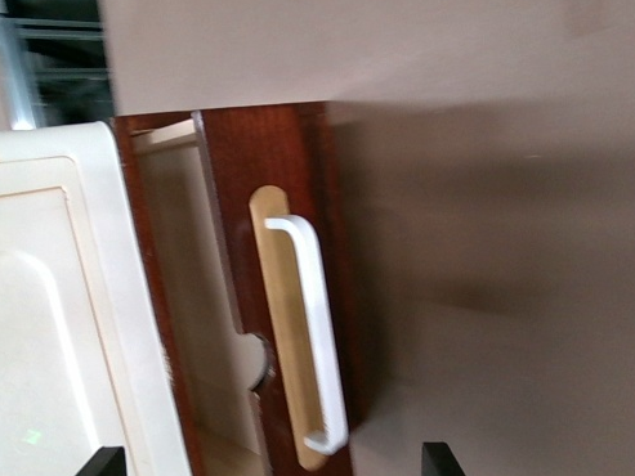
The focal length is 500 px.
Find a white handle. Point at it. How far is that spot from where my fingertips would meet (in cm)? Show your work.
Where the fingertips would meet: at (270, 428), depth ≈ 16.3 cm
White handle: at (327, 441), depth ≈ 35.1 cm
Ahead = object depth - fingertip depth = 35.1 - 16.3 = 18.8 cm
Right of the fingertips ≈ 2.6 cm
Down from the fingertips ≈ 7.0 cm
Straight-line distance = √(ahead² + right² + down²) = √(18.8² + 2.6² + 7.0²) = 20.2 cm
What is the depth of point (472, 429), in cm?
44.1
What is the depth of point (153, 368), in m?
0.378
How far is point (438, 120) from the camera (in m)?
0.381
